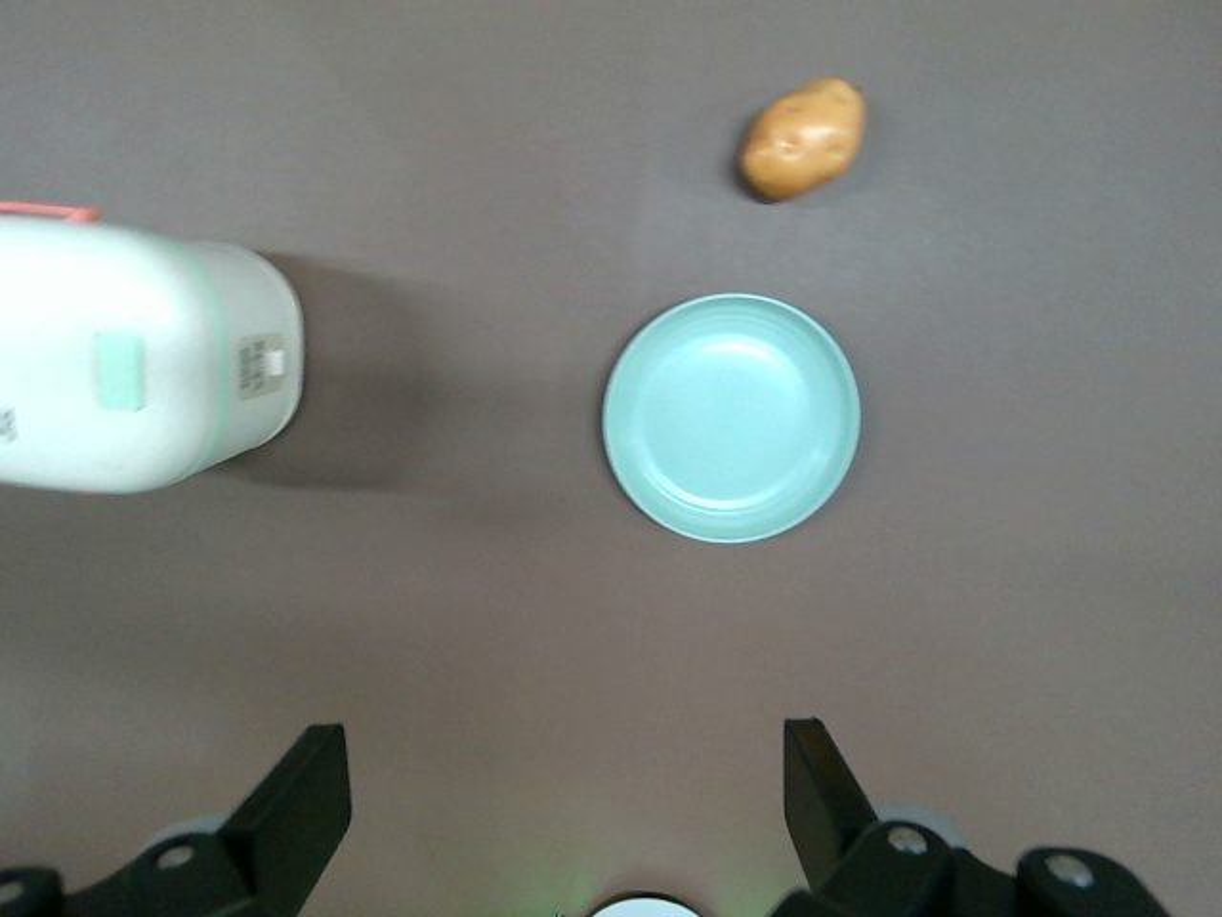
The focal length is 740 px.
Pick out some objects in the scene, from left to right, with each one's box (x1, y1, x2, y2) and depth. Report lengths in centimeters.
white plastic appliance: [0, 203, 304, 493]; 42.0 cm
turquoise plate: [603, 294, 859, 543]; 58.6 cm
brown potato: [739, 78, 865, 201]; 50.5 cm

